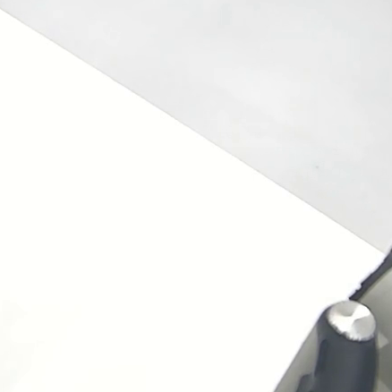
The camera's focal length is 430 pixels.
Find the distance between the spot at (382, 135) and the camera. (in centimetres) That's 118.6 centimetres.
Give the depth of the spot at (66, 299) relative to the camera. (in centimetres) About 33.6 centimetres.
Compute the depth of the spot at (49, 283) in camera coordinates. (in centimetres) Roughly 34.5 centimetres from the viewpoint.
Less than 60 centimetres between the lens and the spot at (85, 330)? Yes
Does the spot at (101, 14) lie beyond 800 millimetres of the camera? Yes
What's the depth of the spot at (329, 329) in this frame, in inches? Close to 3.1 inches.
